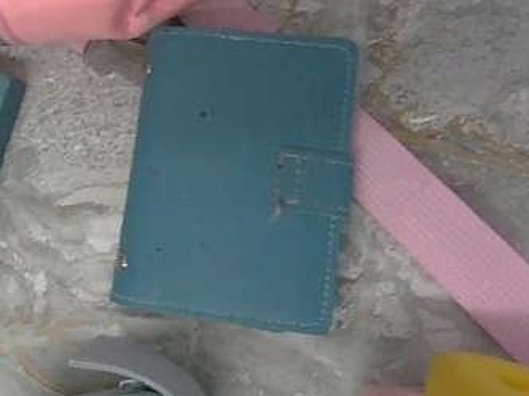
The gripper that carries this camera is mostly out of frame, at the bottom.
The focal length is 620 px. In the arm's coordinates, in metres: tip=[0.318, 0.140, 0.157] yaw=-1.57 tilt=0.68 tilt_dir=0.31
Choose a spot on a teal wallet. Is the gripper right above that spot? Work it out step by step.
Teal wallet: pixel (239, 177)
Going straight down, the gripper lands at: (273, 326)
Offset right in the picture ≈ -0.009 m
Offset up in the picture ≈ 0.051 m
Picture right, in the arm's axes = (cos(yaw), sin(yaw)) = (cos(-1.57), sin(-1.57)) = (0.001, -1.000)
Picture up, in the arm's axes = (-sin(yaw), cos(yaw)) = (1.000, 0.001)
Move = offset right × picture right + offset up × picture up = -0.009 × (0.001, -1.000) + 0.051 × (1.000, 0.001) = (0.051, 0.009) m
Goal = tip + move = (0.318, 0.140) + (0.051, 0.009) = (0.369, 0.149) m
Distance to move = √(0.051² + 0.009²) = 0.052 m
Lined up (within 0.02 m)? 0.052 ≥ 0.02, so no
